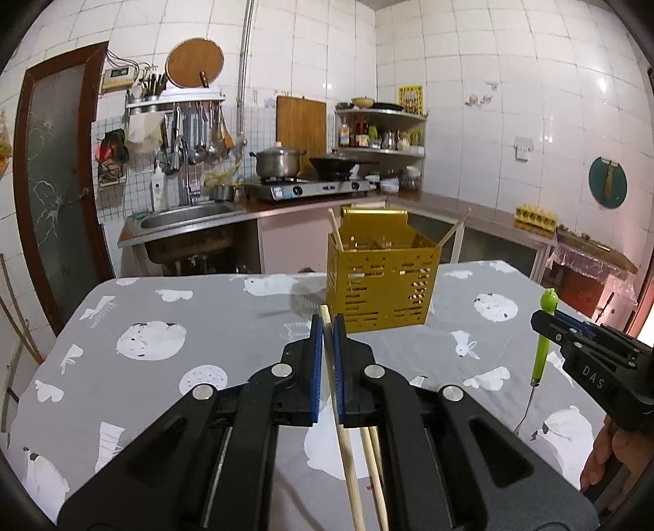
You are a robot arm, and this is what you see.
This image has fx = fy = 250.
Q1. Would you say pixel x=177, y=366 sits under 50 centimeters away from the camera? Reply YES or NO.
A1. YES

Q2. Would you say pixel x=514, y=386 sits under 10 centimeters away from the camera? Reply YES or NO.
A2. NO

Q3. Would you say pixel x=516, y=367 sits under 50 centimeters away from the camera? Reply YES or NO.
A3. YES

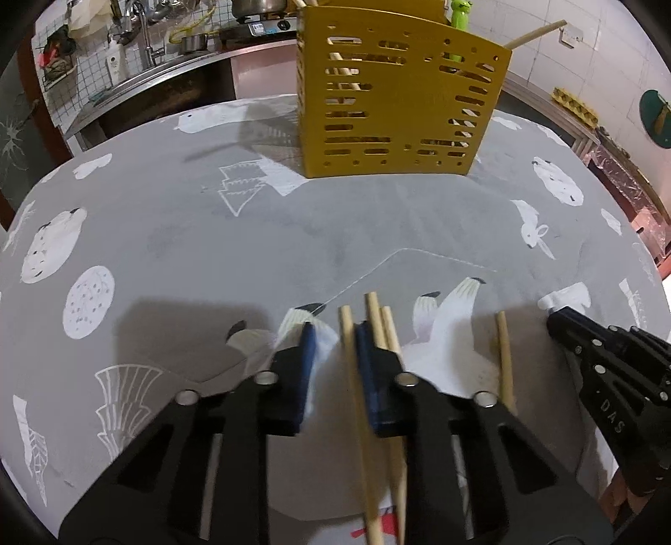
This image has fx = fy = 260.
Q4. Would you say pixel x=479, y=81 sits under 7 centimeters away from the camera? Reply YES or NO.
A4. NO

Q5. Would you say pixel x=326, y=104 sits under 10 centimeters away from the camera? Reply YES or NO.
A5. NO

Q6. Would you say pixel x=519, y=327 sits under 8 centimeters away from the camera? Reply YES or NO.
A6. NO

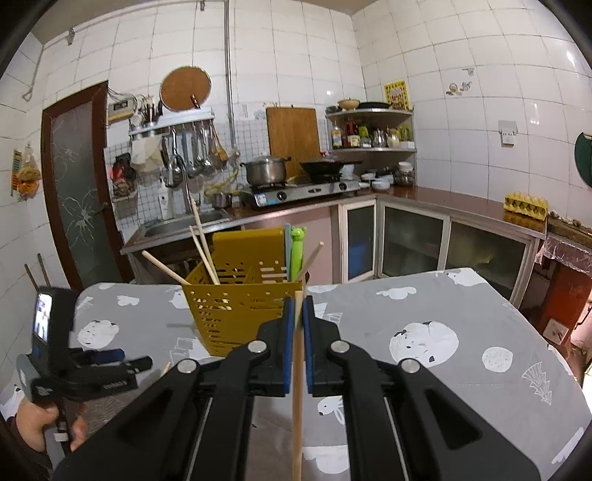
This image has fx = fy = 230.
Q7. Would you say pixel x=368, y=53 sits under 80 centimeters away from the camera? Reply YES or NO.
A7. NO

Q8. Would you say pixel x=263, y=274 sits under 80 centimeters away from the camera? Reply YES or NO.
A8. YES

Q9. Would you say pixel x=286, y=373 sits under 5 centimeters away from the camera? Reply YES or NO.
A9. NO

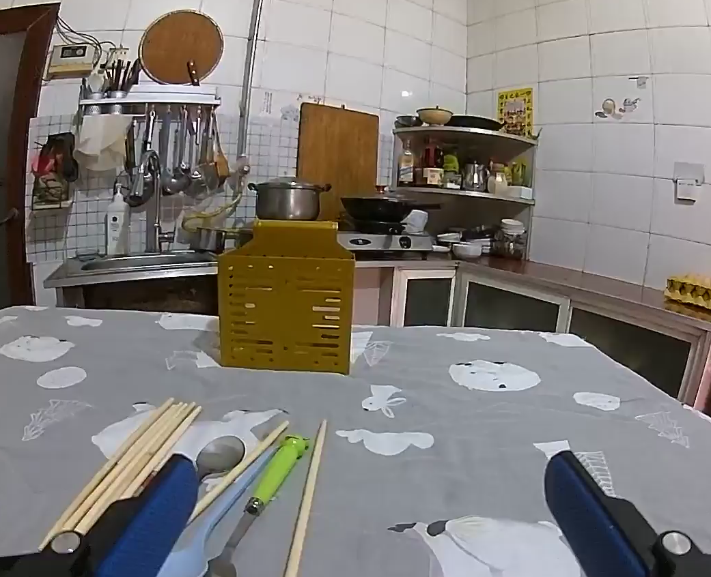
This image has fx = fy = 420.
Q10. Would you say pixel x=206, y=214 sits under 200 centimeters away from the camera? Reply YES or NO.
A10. YES

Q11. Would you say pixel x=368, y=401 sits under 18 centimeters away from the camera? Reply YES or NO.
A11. NO

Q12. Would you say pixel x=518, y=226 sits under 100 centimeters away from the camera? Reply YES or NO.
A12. NO

